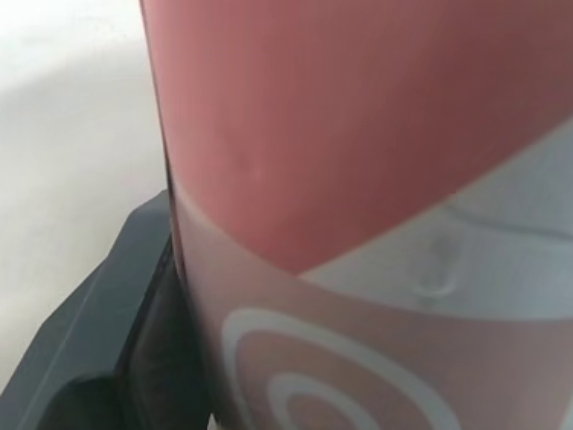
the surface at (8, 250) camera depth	13 centimetres
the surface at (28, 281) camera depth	12 centimetres
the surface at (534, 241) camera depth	5 centimetres
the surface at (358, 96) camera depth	5 centimetres
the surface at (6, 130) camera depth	16 centimetres
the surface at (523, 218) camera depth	5 centimetres
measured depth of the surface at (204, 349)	7 centimetres
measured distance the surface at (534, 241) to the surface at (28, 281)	10 centimetres
